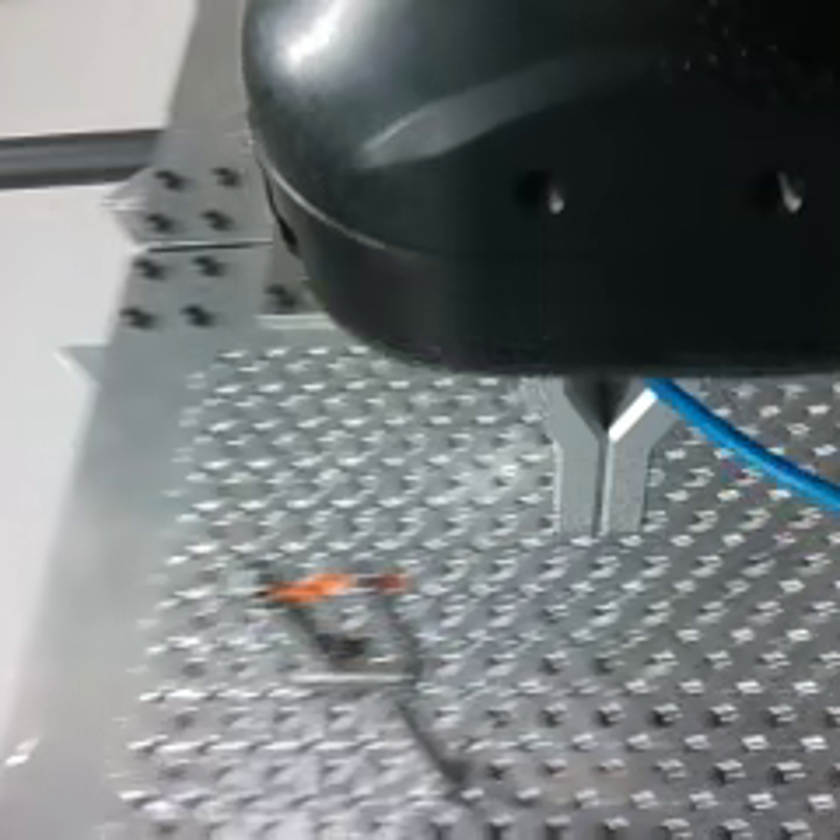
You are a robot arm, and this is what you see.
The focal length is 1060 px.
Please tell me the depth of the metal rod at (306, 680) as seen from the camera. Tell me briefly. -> About 408 millimeters.
